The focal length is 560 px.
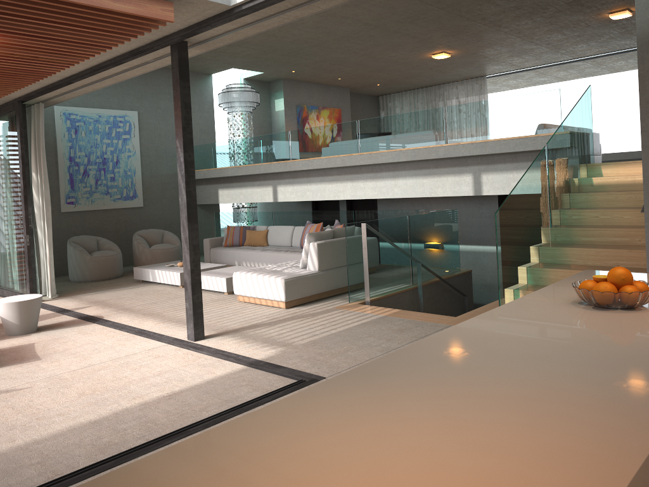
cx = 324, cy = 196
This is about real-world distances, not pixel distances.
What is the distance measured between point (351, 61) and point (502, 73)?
4.89 metres

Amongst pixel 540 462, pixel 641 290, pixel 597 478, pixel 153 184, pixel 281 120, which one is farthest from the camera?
pixel 281 120

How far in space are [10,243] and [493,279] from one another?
25.9ft

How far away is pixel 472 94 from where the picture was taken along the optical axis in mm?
15948

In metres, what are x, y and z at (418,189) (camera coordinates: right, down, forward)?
(1.48, -0.10, 8.81)

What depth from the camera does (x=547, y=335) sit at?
190 cm

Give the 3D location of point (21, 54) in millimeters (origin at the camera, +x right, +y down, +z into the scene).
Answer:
(-2714, -1269, 5022)

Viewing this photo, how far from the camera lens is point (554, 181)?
6.30m

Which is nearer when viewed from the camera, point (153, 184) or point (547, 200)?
point (547, 200)

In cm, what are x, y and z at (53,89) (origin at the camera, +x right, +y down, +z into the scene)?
(-354, -140, 733)

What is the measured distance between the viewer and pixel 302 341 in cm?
529

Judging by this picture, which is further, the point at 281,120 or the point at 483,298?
the point at 281,120

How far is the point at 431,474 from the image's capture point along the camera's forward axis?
3.42 ft

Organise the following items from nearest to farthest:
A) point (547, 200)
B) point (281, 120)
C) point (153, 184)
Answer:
1. point (547, 200)
2. point (153, 184)
3. point (281, 120)

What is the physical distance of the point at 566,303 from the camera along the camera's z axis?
7.74 ft

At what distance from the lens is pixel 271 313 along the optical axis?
21.5ft

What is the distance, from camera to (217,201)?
12421 mm

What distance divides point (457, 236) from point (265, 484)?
319 inches

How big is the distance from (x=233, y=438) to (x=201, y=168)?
1173cm

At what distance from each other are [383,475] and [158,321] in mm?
5871

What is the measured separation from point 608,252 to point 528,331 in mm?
4056

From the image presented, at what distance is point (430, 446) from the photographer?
3.78 ft
